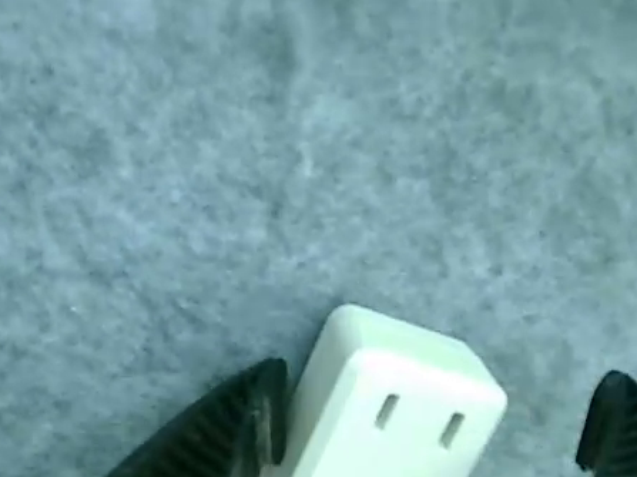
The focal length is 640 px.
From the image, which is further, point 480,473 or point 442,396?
point 480,473

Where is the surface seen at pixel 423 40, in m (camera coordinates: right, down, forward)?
(0.019, -0.035, 0.116)

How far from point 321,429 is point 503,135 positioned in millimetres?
63

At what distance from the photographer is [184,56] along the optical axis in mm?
113

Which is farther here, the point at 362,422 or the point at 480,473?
the point at 480,473

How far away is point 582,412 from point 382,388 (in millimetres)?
51

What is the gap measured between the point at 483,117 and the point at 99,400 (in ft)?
0.290

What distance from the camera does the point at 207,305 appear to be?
11.9cm

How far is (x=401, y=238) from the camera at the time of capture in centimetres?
12.1

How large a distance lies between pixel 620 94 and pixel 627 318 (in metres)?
0.044

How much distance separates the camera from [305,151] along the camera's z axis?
4.60 inches

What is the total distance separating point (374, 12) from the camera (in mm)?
114

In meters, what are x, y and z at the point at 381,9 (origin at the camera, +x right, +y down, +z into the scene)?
(0.011, -0.040, 0.115)

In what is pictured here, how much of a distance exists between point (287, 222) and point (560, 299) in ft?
0.184

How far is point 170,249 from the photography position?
117 mm

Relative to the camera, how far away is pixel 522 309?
0.410ft

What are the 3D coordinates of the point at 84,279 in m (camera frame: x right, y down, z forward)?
(-0.042, 0.007, 0.116)

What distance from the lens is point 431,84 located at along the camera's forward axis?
0.384 ft

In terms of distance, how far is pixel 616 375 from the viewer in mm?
114

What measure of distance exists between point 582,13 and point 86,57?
8.8 centimetres
